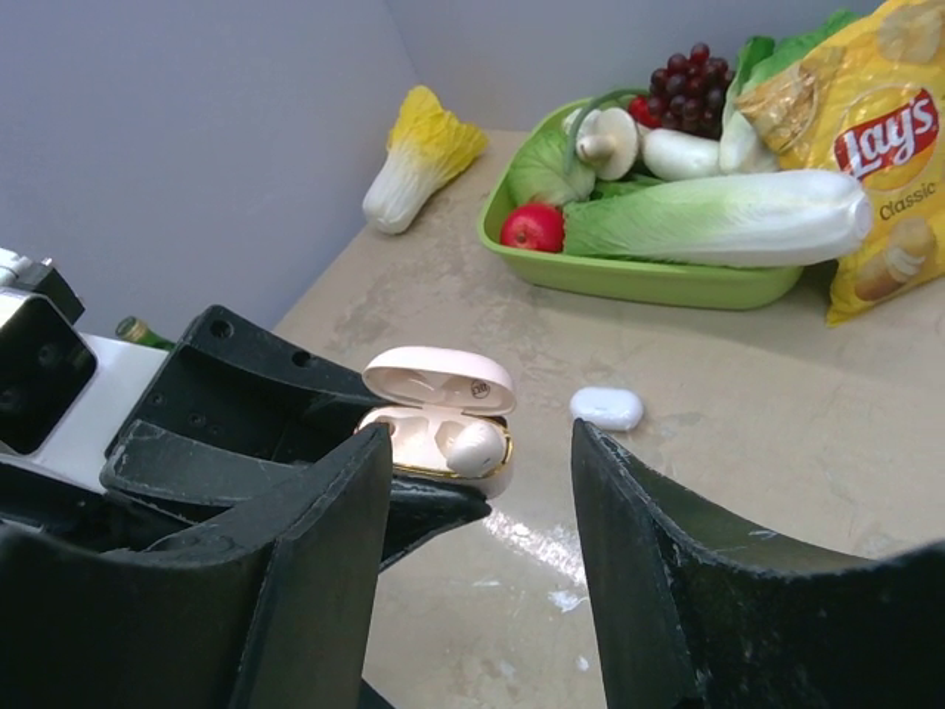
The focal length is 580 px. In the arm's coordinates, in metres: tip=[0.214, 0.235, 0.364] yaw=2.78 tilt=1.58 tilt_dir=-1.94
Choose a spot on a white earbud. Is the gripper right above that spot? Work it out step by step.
White earbud: at (477, 449)
Going straight down, the gripper lands at: (661, 697)
Offset right in the image ≈ -0.012 m
Offset up in the image ≈ 0.014 m
Image right, in the arm's axes = (cos(yaw), sin(yaw)) = (cos(2.78), sin(2.78)) = (-0.935, 0.354)
Image up, in the arm's axes = (-sin(yaw), cos(yaw)) = (-0.354, -0.935)
Move = offset right × image right + offset up × image up = -0.012 × (-0.935, 0.354) + 0.014 × (-0.354, -0.935) = (0.006, -0.017) m
Goal = tip + move = (0.214, 0.235) + (0.006, -0.017) = (0.220, 0.218) m
Distance to move = √(0.006² + (-0.017)²) = 0.018 m
Lined up (within 0.02 m)? 0.018 < 0.02, so yes
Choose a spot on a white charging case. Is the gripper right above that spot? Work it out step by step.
White charging case: at (448, 390)
Going straight down, the gripper lands at: (661, 697)
Offset right in the image ≈ -0.020 m
Offset up in the image ≈ 0.037 m
Image right, in the arm's axes = (cos(yaw), sin(yaw)) = (cos(2.78), sin(2.78)) = (-0.935, 0.354)
Image up, in the arm's axes = (-sin(yaw), cos(yaw)) = (-0.354, -0.935)
Move = offset right × image right + offset up × image up = -0.020 × (-0.935, 0.354) + 0.037 × (-0.354, -0.935) = (0.006, -0.042) m
Goal = tip + move = (0.214, 0.235) + (0.006, -0.042) = (0.220, 0.193) m
Distance to move = √(0.006² + (-0.042)²) = 0.042 m
Lined up (within 0.02 m)? 0.042 ≥ 0.02, so no
